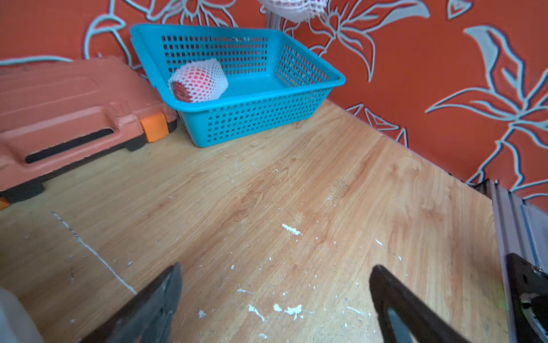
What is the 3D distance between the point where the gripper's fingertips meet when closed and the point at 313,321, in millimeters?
167

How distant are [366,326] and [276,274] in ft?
0.376

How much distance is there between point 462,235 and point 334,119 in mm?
331

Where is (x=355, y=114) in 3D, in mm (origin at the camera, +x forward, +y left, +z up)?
(613, -250, 154)

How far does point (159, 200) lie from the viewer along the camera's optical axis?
26.2 centimetres

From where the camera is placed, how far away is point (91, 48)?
343 mm

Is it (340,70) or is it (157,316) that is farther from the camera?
(340,70)

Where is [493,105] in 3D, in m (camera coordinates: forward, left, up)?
(0.420, -0.474, 0.123)

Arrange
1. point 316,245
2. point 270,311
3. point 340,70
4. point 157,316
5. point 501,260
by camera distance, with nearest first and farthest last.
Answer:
point 157,316 → point 270,311 → point 316,245 → point 501,260 → point 340,70

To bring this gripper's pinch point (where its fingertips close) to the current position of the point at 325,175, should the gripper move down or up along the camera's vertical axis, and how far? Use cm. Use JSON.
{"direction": "up", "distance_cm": 3.3}

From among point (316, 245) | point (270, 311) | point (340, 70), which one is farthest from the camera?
point (340, 70)

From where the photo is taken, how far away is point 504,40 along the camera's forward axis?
36.9 centimetres

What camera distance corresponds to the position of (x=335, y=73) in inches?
16.19

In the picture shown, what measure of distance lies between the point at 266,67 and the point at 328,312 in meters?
0.543

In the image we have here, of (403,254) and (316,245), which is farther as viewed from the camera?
(403,254)

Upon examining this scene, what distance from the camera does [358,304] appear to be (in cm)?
23.4

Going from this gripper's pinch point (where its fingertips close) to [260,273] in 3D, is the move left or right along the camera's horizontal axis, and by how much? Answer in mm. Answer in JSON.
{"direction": "left", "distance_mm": 21}

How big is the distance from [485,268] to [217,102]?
473 millimetres

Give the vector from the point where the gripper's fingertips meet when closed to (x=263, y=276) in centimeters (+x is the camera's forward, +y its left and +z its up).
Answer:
(13.5, 1.7, -7.4)

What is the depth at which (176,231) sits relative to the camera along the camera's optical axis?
0.241m

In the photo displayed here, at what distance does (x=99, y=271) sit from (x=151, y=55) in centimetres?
35.1

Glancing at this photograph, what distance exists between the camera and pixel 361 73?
54.8 cm

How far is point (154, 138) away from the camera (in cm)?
31.0

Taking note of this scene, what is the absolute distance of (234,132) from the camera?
0.342 metres

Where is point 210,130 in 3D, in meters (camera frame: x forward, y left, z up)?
(0.304, 0.105, 0.052)

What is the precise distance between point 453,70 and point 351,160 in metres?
0.306

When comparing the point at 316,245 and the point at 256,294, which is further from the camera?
the point at 316,245
